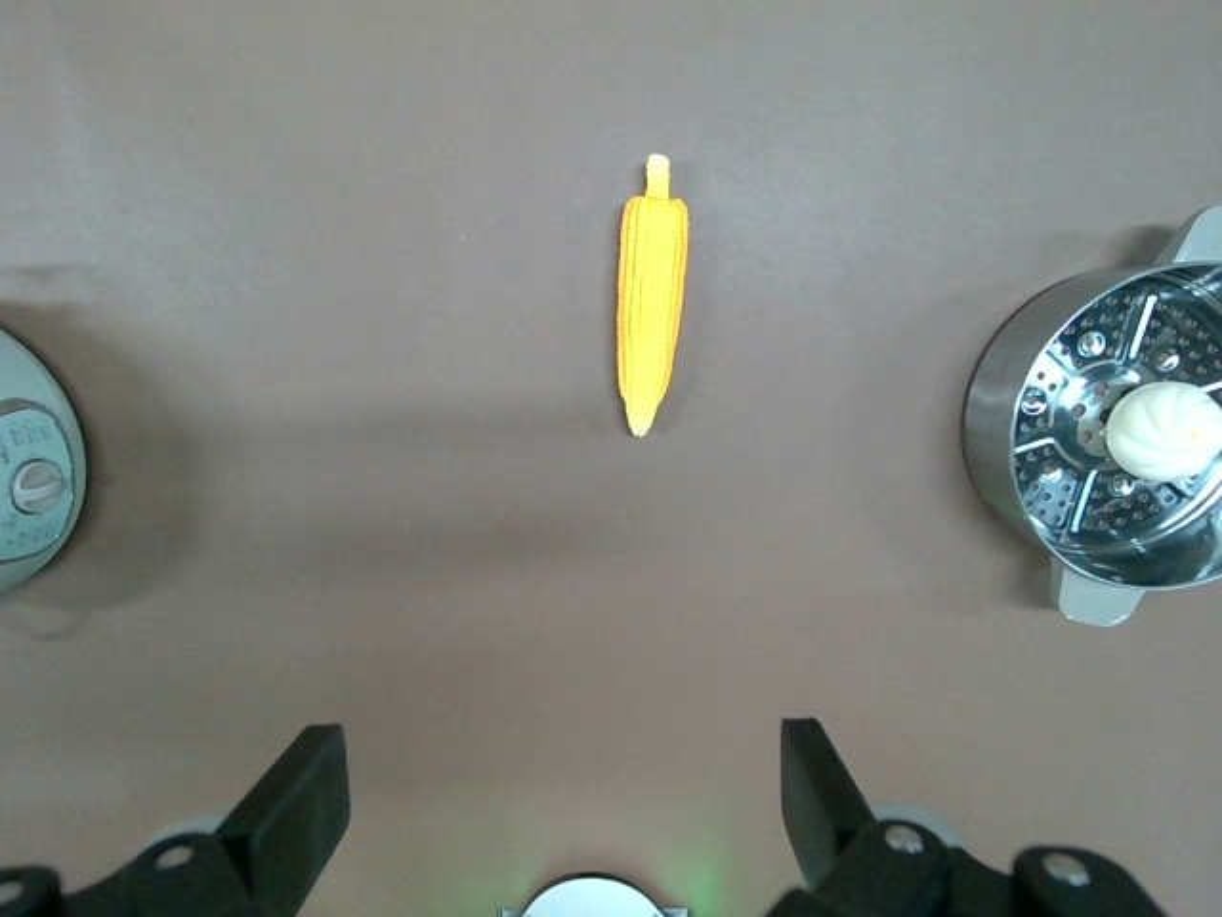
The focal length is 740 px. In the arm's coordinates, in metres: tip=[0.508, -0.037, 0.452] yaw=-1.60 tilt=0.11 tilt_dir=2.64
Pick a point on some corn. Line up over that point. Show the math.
Corn: pixel (652, 230)
Going straight down, the gripper lands at: (623, 418)
Error right in the picture ≈ 0.024 m
Error up in the picture ≈ 0.145 m
Picture right, in the arm's axes = (cos(yaw), sin(yaw)) = (cos(-1.60), sin(-1.60)) = (-0.029, -1.000)
Picture up, in the arm's axes = (-sin(yaw), cos(yaw)) = (1.000, -0.029)
Move = error right × picture right + error up × picture up = 0.024 × (-0.029, -1.000) + 0.145 × (1.000, -0.029) = (0.144, -0.028) m
Goal = tip + move = (0.508, -0.037) + (0.144, -0.028) = (0.652, -0.065) m
Distance to move = √(0.144² + (-0.028)²) = 0.147 m
Lined up before the move (within 0.02 m)? 0.147 ≥ 0.02, so no
